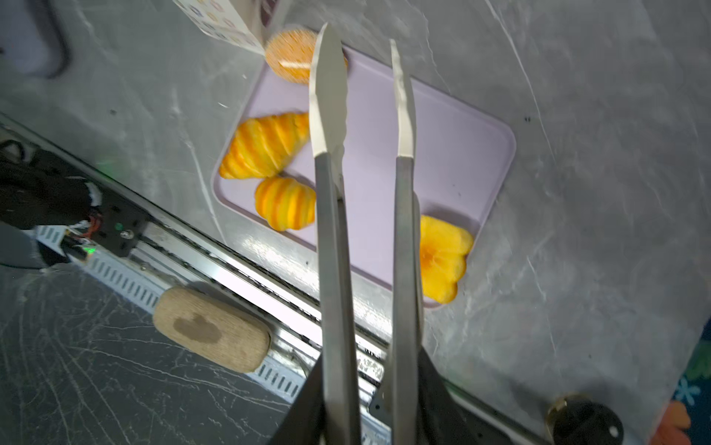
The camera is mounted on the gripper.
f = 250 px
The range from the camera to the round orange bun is 32.3 cm.
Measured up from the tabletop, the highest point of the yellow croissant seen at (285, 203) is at 5.0 cm.
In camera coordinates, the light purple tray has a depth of 36.0 cm.
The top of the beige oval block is 4.4 cm above the tabletop.
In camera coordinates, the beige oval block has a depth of 32.6 cm.
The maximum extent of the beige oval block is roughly 15.8 cm.
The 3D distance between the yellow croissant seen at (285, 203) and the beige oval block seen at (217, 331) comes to 18.1 cm.
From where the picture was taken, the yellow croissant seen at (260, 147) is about 32.4 cm away.
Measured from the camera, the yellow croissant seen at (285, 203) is 32.3 cm away.
